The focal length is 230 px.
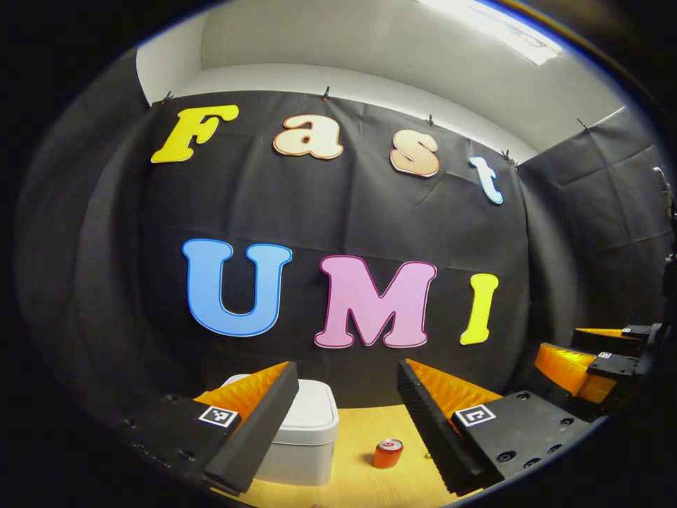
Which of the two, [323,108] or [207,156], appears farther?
[323,108]

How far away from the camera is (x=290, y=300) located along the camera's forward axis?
0.606 m

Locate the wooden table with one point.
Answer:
[362, 487]

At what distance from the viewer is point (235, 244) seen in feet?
1.928

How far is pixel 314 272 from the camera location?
0.615 metres

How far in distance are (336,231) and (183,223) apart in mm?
479

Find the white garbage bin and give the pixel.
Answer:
(305,430)

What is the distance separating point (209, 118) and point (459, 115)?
124.5cm

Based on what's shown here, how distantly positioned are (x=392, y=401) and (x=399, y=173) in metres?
0.911

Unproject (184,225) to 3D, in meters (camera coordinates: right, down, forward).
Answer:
(-0.472, -0.102, 0.568)

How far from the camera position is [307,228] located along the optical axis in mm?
621

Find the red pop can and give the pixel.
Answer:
[388,453]

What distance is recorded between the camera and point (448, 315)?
0.647 m

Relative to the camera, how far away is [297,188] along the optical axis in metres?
0.625

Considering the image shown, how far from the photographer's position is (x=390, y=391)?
63.3cm

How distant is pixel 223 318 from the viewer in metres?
0.571

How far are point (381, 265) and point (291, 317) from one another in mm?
309

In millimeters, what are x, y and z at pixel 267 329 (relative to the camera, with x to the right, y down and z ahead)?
(-206, 246, 592)
